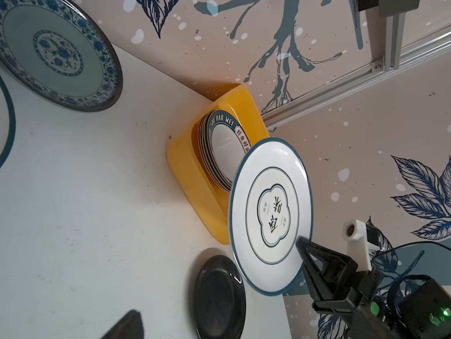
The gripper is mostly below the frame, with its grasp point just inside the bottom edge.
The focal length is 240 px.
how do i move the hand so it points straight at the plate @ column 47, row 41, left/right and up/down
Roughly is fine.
Left 24 centimeters / up 10 centimeters

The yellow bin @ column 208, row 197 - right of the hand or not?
No

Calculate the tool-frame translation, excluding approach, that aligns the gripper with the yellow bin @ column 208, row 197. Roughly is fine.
Left 6 centimeters / down 12 centimeters

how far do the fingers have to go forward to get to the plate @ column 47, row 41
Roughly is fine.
Around 27 centimeters

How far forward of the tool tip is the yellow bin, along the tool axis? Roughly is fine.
Around 29 centimeters

